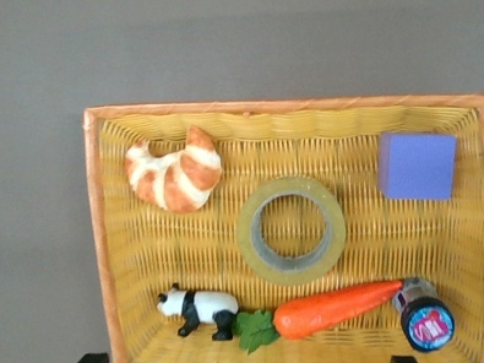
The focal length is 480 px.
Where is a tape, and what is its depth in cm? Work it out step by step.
Pixel: (279, 269)
Opposite edges: (237, 231), (346, 231)
Span in pixels = 346 - 237 = 109 px
Actual span: about 11.1 cm
Depth = focal length * actual span / span in pixels = 480 * 11.1 / 109 = 48.9 cm
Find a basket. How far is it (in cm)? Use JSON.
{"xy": [322, 140], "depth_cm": 51.7}
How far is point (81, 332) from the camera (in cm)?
57.4
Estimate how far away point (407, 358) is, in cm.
14.6
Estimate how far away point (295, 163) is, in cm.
52.3
